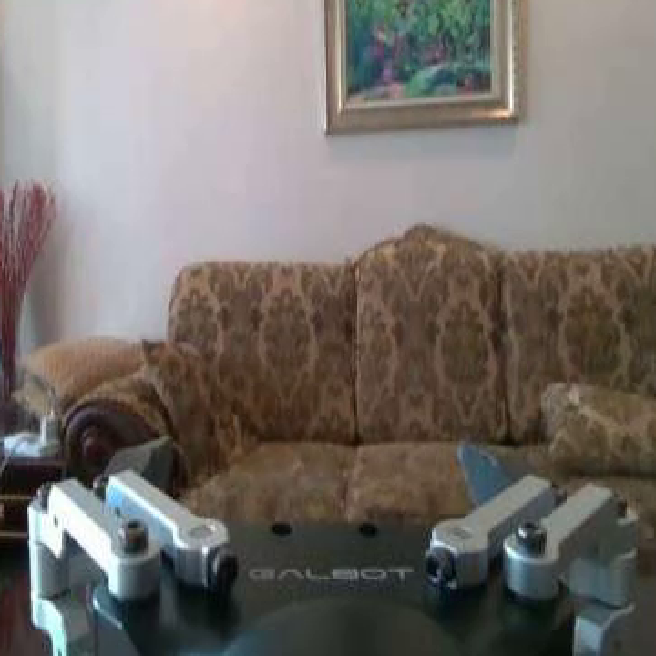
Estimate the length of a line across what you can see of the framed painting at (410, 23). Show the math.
Physical size ≈ 77.8 cm
Edge pixels: (325, 29), (518, 16)
Apparent size = √((518 − 325)² + (29 − 16)²) = 193 px
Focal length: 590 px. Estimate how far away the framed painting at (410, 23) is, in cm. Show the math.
Distance from the camera = focal length × physical size / apparent size = 590 × 77.8 / 193 = 237.8 cm
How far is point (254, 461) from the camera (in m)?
1.869
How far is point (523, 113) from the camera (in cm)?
239.9
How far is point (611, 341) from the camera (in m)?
2.008
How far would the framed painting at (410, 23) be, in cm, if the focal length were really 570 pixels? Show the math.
Distance from the camera = focal length × physical size / apparent size = 570 × 77.8 / 193 = 229.8 cm
